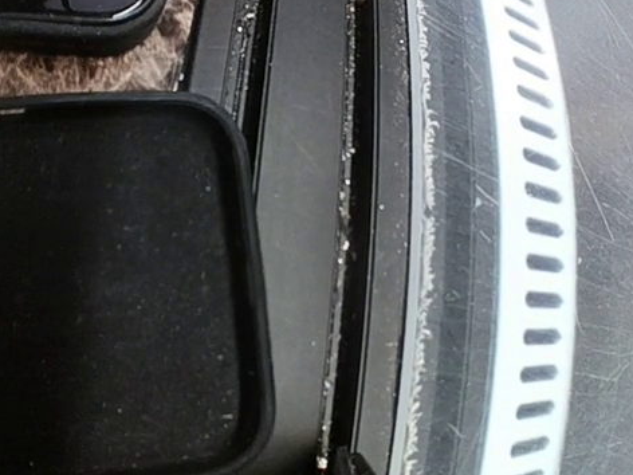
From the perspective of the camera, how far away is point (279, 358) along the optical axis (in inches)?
3.74

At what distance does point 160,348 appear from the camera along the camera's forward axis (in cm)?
8.3

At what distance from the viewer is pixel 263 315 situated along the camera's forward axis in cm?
9.1

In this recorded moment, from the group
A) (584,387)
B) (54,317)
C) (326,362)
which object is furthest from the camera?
(584,387)

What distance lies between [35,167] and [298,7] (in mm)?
75

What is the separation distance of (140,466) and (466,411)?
8.0cm

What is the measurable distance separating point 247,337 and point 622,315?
0.458 ft

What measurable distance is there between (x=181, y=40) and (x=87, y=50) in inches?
0.87

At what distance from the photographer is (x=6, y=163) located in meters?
0.074

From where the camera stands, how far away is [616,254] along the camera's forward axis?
5.73 inches

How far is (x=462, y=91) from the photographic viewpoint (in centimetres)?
12.3

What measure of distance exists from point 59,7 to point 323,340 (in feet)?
0.303

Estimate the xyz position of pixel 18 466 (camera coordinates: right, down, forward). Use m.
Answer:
(-0.056, 0.044, 0.067)

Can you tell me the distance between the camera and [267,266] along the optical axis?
97 millimetres

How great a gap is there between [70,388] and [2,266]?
27mm

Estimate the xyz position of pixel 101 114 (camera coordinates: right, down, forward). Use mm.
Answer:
(-43, -25, 83)

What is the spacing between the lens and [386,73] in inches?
4.56

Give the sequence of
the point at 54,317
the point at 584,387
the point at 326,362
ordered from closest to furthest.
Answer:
the point at 54,317
the point at 326,362
the point at 584,387

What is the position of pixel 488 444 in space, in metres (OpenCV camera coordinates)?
(0.049, 0.056, 0.113)

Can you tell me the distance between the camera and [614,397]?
139 mm

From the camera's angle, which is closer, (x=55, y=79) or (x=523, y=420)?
(x=55, y=79)

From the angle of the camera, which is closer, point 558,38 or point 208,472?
point 208,472
